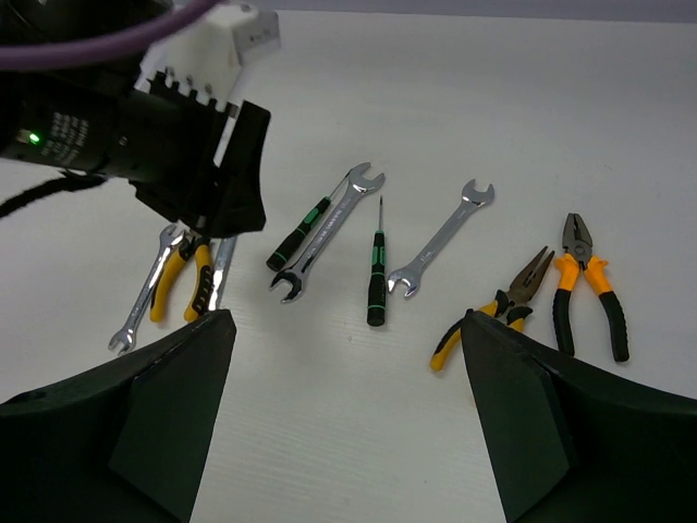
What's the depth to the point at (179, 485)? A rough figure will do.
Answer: 10 centimetres.
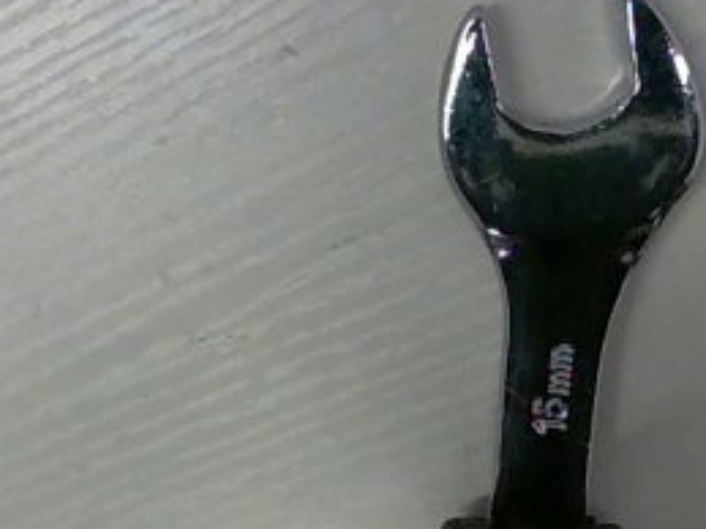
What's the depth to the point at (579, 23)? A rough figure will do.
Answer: 13 centimetres.
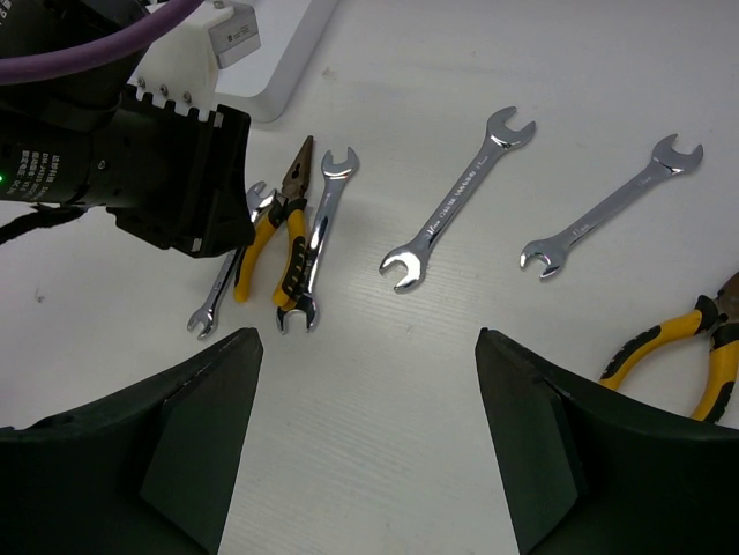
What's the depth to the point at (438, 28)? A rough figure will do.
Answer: 43 centimetres.
